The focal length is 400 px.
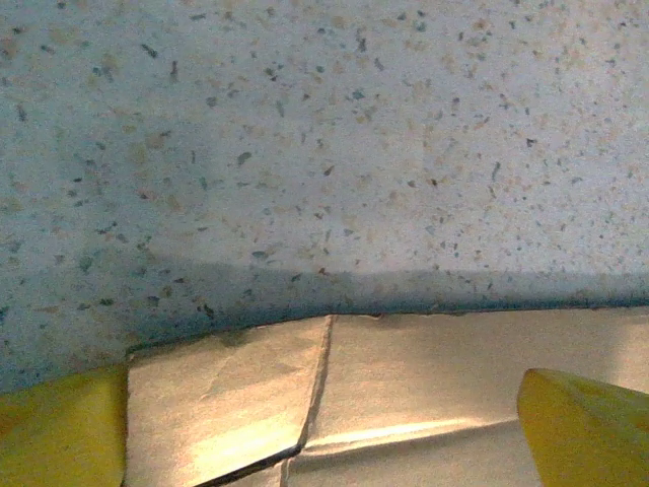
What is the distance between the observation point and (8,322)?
86 mm

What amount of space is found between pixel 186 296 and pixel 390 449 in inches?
3.33

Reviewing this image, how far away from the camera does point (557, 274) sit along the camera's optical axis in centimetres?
15.6

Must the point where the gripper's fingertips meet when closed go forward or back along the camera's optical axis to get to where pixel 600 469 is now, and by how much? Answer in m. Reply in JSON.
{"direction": "back", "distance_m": 0.027}

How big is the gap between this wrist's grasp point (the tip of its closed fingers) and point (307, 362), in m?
0.019

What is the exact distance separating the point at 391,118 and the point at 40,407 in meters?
0.107

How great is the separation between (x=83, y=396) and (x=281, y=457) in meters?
0.060

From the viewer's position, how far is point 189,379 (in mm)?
97

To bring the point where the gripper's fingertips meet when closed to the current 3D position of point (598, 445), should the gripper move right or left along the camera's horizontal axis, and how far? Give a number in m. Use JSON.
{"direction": "right", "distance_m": 0.045}

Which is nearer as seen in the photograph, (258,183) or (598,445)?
(598,445)

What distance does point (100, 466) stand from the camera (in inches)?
3.04

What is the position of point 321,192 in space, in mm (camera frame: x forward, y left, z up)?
(110, 1, 14)

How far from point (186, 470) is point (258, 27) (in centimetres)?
11.2

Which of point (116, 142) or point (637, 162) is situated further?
point (637, 162)

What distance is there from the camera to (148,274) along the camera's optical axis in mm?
96

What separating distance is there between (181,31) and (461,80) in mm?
83

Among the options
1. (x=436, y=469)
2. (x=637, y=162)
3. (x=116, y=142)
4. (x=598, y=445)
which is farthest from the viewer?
(x=637, y=162)

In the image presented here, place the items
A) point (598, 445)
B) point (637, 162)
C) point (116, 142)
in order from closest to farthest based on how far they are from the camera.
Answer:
point (598, 445), point (116, 142), point (637, 162)

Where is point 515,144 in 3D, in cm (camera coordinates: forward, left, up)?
(13.6, -6.6, 3.4)

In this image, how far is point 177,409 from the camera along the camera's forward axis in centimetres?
9.7

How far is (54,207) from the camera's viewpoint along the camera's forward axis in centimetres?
8.6

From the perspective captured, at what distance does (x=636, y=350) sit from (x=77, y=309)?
0.714ft

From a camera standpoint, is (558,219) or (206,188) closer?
(206,188)

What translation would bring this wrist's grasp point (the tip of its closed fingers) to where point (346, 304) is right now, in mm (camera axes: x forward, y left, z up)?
(26, -5, 16)

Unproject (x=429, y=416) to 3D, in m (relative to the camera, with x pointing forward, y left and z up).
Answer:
(0.135, -0.036, -0.060)

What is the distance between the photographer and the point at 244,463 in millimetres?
107

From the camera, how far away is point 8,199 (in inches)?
3.24
